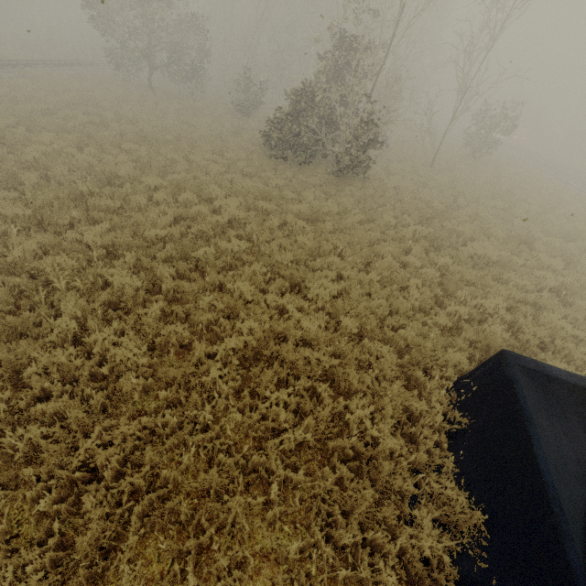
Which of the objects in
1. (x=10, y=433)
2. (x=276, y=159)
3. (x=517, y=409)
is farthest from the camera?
(x=276, y=159)

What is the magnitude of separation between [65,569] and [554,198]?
2595 cm

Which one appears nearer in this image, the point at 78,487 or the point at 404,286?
the point at 78,487

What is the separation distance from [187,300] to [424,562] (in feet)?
19.3

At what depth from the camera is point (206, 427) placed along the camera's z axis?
182 inches

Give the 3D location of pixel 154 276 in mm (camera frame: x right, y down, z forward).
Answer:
(-3225, -394, 6812)

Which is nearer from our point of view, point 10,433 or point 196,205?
point 10,433

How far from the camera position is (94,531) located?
299 cm

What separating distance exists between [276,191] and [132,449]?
10222 millimetres

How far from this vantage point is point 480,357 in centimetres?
652

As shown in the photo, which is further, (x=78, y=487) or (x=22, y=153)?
(x=22, y=153)

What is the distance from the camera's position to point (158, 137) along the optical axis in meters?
15.1

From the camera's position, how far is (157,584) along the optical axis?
3.19 m

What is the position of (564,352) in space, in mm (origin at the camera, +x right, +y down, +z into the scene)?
(6222, 1374, 6715)

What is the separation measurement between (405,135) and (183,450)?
34191mm

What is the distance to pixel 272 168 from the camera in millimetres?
14781

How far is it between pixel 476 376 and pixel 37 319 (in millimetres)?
8089

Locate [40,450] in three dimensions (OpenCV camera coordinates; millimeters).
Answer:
(-3439, 2141, 3994)

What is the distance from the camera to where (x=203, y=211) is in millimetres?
9312

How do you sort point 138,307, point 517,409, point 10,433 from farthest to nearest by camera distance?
1. point 138,307
2. point 517,409
3. point 10,433

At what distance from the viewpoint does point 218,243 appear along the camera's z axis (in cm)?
788

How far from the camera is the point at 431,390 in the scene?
5.60 meters
